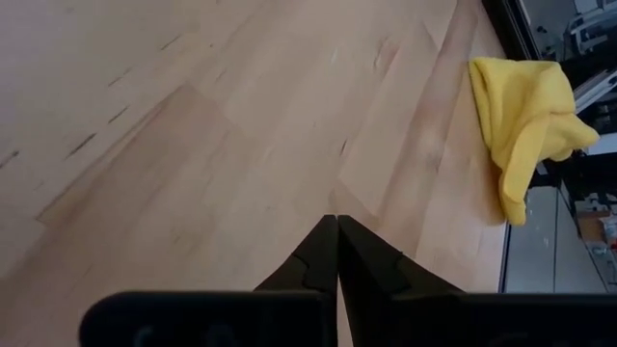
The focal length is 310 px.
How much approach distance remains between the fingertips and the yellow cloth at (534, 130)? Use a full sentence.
The remaining forward travel before the fingers are even with the yellow cloth is 214 mm.

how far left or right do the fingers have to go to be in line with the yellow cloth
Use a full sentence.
The arm's lateral step to align the jaws with the yellow cloth is 215 mm to the right.

